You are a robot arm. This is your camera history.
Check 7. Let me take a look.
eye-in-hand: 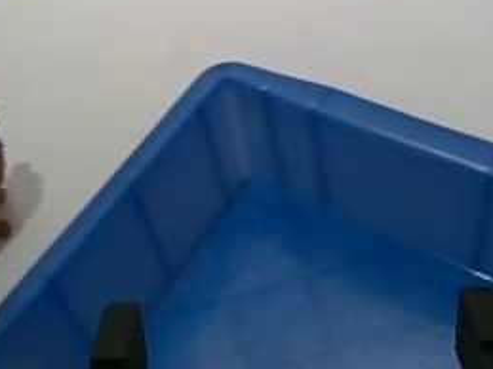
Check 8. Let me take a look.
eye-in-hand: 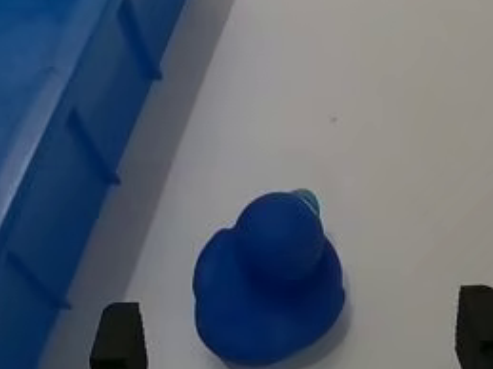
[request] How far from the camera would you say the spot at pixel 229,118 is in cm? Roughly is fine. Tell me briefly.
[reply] Roughly 29 cm.
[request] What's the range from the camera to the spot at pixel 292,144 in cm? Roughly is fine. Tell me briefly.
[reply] Roughly 28 cm.
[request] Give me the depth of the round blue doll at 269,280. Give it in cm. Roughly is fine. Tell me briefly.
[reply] Close to 22 cm.
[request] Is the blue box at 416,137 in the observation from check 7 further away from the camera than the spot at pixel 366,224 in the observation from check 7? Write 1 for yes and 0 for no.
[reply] 0
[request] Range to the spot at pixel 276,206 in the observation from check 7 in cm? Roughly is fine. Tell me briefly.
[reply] 35 cm.
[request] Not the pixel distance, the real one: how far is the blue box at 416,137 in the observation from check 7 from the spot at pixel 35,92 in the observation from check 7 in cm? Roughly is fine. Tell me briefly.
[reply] Estimated: 24 cm.
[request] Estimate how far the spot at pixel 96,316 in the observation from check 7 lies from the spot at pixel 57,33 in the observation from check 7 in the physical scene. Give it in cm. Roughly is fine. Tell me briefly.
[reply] Best guess: 22 cm.
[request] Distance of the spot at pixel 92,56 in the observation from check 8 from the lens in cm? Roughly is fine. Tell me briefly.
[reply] Somewhere near 23 cm.
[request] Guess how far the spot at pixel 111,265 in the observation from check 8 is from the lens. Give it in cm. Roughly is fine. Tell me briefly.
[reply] I'd say 26 cm.
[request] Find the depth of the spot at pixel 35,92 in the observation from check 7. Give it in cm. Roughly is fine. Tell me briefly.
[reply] Roughly 43 cm from the viewpoint.
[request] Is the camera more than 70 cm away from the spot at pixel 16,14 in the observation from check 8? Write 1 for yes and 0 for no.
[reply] 0
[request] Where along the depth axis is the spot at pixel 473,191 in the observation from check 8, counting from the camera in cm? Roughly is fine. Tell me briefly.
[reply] I'd say 26 cm.
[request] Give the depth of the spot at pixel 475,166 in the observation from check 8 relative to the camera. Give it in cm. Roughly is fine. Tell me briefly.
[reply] Maybe 27 cm.
